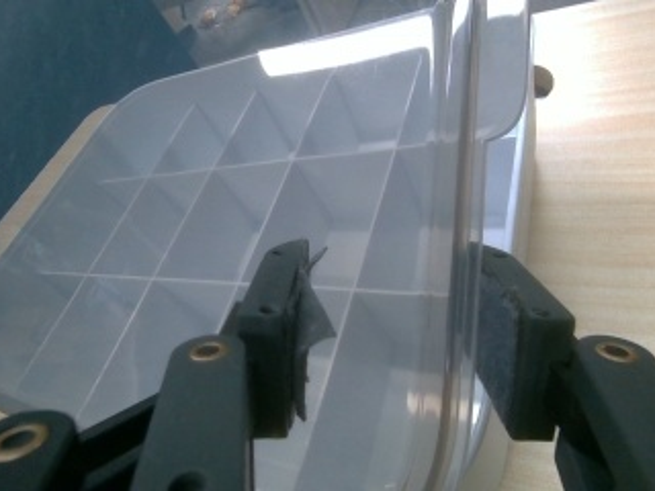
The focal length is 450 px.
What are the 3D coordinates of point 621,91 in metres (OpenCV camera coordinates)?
(0.170, -0.089, 0.250)

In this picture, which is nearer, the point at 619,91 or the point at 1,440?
the point at 1,440

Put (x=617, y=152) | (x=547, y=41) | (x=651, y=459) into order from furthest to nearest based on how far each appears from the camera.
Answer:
(x=547, y=41)
(x=617, y=152)
(x=651, y=459)

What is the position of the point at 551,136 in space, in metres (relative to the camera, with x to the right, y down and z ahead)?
(0.131, -0.064, 0.253)

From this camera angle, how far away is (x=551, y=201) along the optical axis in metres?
0.23

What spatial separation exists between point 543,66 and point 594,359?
272 millimetres

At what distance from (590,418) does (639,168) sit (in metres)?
0.21

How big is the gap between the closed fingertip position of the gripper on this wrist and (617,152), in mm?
192

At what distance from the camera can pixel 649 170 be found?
0.22 meters

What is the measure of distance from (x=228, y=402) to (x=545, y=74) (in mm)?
289

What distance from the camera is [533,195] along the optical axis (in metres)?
0.24

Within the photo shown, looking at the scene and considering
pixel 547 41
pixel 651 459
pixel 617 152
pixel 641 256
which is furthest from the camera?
pixel 547 41

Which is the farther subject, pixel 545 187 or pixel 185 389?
pixel 545 187

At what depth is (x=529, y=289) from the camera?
3.43 inches

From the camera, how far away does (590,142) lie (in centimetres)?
24.0

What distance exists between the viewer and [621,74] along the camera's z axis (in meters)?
0.26

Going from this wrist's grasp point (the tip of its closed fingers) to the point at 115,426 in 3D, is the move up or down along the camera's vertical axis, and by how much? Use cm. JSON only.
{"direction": "down", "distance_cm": 2.1}

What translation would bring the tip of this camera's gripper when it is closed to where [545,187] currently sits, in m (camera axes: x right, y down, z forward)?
(0.106, -0.038, 0.125)

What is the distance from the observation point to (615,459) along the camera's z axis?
5.5 cm

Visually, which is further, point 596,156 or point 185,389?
point 596,156

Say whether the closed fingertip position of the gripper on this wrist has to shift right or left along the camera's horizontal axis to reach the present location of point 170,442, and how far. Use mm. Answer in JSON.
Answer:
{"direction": "left", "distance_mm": 32}

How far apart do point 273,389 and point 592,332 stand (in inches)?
6.53

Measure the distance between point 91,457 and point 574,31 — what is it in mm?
349

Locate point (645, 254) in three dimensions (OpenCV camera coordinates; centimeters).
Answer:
(14.5, 0.4, 19.6)

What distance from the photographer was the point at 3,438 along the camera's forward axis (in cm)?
5.9

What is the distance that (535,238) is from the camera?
8.80 inches
